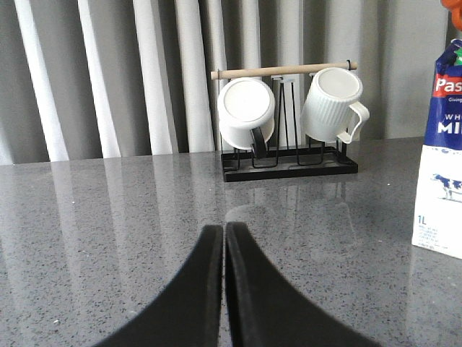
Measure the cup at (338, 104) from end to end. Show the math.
True size ≈ 11.8 cm
Opposite edges: (326, 141), (350, 71)
Size in pixels = √((350 - 326)² + (141 - 71)²) = 74 px
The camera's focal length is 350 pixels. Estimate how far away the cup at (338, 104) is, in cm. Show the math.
Distance = focal length × true size / size in pixels = 350 × 11.8 / 74 = 55.8 cm
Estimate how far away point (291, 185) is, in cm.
56.4
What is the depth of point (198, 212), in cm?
48.6
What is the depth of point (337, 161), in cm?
64.3
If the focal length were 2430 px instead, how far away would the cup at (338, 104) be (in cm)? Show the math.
Distance = focal length × true size / size in pixels = 2430 × 11.8 / 74 = 387.5 cm
